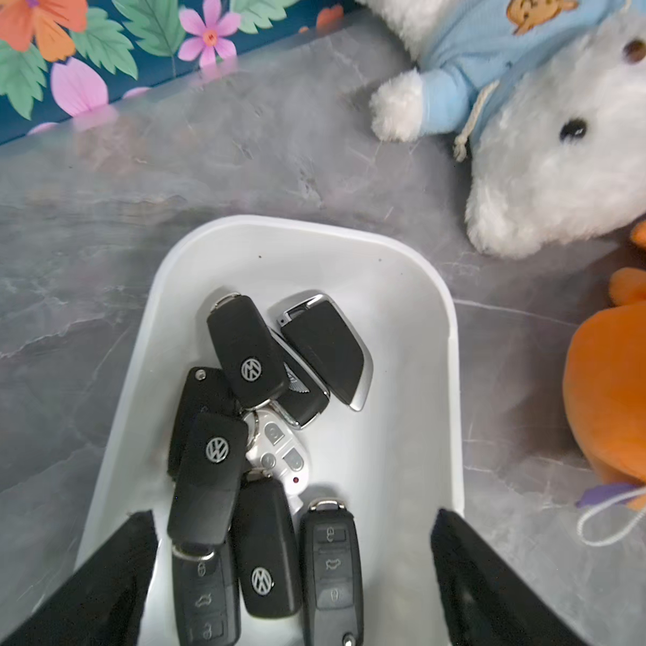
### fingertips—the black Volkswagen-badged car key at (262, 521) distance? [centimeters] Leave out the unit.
11.6

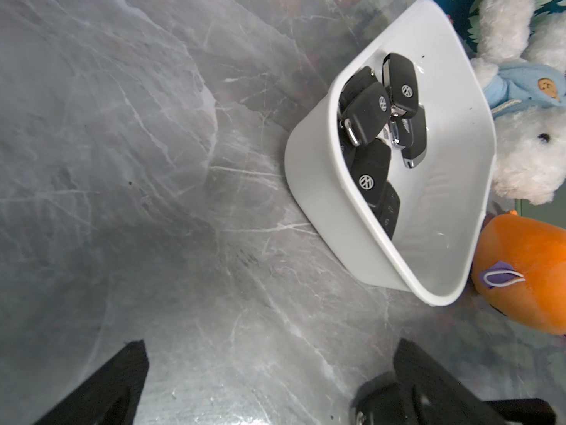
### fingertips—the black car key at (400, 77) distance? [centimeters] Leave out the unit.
26.0

